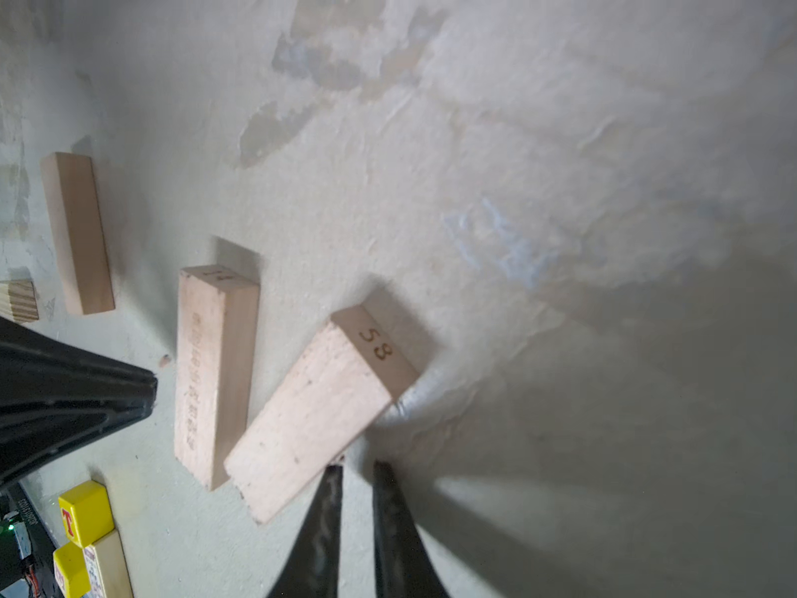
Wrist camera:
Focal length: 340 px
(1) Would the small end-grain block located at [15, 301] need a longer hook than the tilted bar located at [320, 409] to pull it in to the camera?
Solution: yes
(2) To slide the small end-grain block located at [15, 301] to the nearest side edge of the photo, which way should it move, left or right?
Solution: left
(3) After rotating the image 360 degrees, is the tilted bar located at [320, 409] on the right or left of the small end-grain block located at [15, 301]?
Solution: right
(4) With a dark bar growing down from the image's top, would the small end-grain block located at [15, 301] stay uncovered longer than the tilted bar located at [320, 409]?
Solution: no
